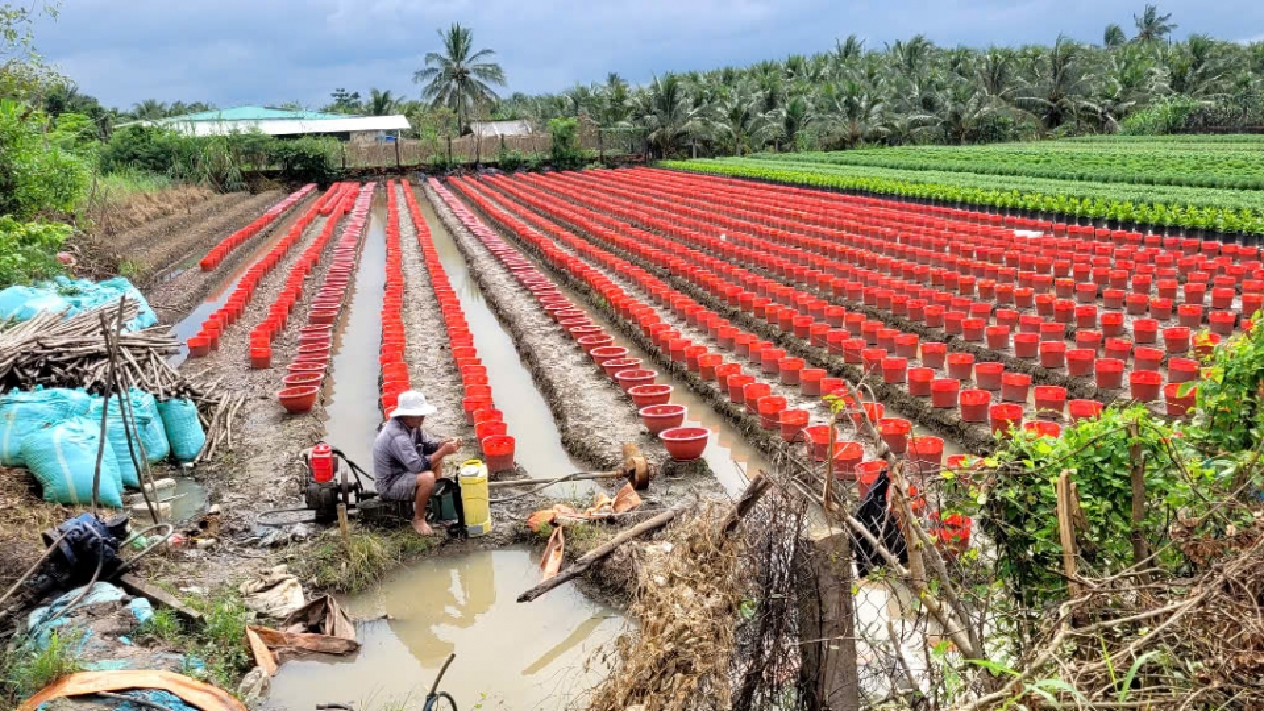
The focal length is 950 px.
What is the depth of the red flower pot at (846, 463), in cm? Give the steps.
Opposite edges: (849, 441), (849, 480)
True size ≈ 28.7 cm
Size in pixels = 480 − 441 = 39 px
Depth = focal length × true size ÷ size in pixels = 950 × 28.7 ÷ 39 = 699.1 cm
